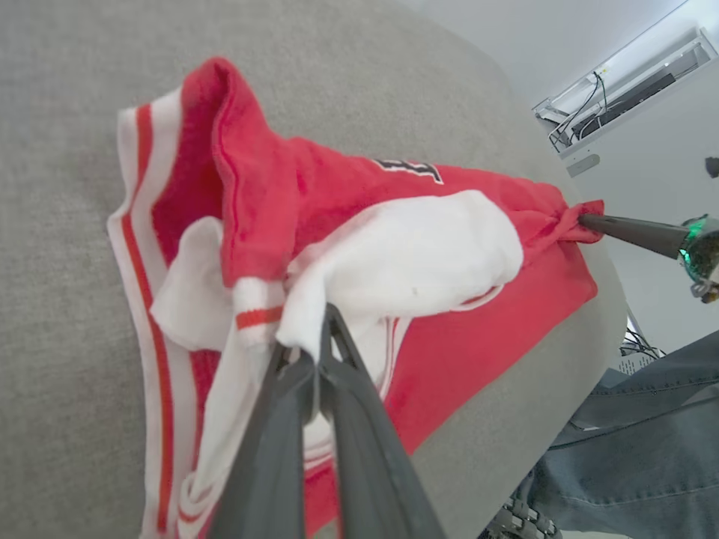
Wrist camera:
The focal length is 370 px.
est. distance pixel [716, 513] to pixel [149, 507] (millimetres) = 674
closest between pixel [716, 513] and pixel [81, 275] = pixel [81, 275]
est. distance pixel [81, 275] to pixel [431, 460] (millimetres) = 185
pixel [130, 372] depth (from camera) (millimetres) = 120
